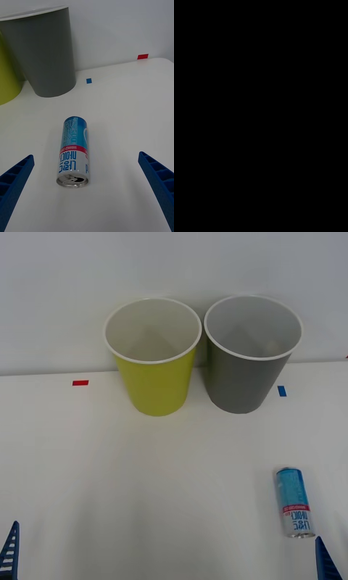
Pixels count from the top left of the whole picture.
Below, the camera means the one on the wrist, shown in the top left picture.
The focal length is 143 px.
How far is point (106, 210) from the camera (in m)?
0.21
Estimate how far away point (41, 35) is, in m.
0.34
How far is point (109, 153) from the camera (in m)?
0.29
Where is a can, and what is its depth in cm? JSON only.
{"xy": [74, 152], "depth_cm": 23.9}
